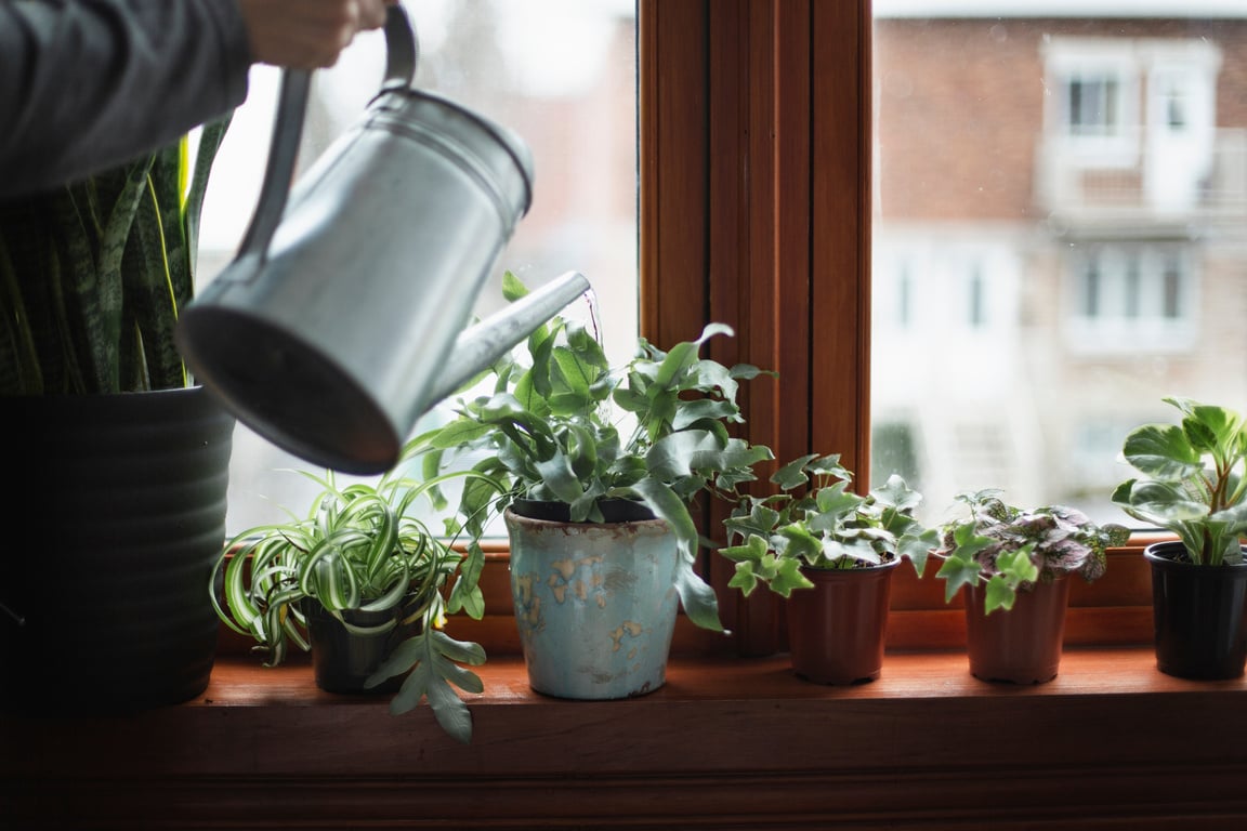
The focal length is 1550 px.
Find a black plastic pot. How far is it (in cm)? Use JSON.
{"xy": [352, 648], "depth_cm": 123.2}
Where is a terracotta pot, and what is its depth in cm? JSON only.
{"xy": [841, 624], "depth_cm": 125.1}
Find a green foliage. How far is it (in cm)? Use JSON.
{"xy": [604, 435], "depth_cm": 121.0}
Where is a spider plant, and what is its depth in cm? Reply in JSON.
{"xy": [359, 577], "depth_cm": 122.9}
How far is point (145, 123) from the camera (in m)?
0.797
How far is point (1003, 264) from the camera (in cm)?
138.6
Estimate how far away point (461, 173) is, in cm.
85.6
